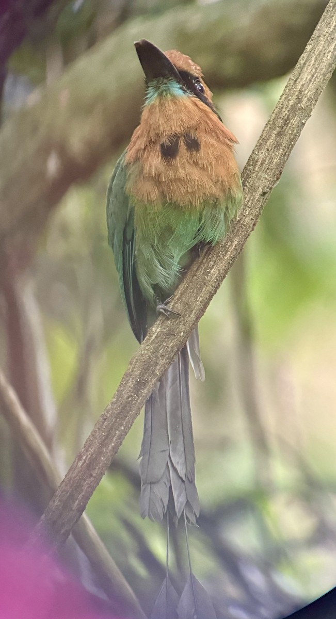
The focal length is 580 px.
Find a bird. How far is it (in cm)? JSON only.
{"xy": [166, 243], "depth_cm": 33.2}
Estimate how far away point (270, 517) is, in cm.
33.6
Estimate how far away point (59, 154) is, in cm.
34.1
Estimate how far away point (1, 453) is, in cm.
35.6
